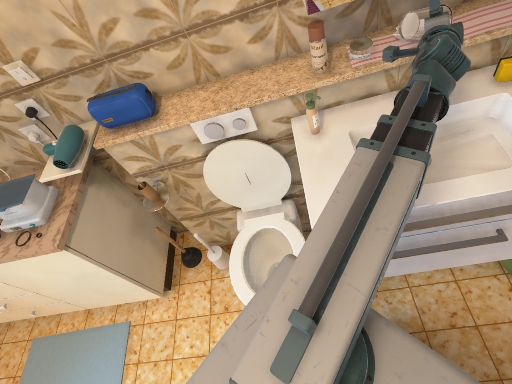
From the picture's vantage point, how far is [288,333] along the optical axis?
29.0 centimetres

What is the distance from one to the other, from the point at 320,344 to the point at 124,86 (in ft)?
3.379

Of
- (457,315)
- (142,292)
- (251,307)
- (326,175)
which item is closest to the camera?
(251,307)

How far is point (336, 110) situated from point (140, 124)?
69.2 cm

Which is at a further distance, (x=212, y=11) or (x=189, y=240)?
(x=189, y=240)

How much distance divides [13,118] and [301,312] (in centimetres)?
140.9

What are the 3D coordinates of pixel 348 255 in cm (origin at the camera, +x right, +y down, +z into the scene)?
(9.9, 6.8, 31.5)

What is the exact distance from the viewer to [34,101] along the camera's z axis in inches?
43.50

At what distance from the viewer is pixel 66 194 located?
1.230 m

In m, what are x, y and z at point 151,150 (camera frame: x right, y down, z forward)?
(-0.402, -0.160, 1.137)

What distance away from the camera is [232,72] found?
1.070 metres

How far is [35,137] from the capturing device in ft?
3.986

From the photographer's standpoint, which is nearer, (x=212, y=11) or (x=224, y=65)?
(x=212, y=11)

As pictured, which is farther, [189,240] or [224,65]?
[189,240]

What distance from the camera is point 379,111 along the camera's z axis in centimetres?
94.6

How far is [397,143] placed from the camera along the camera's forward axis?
352 mm

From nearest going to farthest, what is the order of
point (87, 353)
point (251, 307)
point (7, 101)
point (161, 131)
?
1. point (251, 307)
2. point (161, 131)
3. point (7, 101)
4. point (87, 353)

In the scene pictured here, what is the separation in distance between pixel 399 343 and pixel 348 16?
0.938 metres

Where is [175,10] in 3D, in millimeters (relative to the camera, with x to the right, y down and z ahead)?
(-243, -548, 892)

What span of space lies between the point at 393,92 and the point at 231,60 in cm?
55.7

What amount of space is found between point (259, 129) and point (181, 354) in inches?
50.06

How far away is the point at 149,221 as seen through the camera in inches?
67.62

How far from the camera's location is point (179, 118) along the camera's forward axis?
1.017m
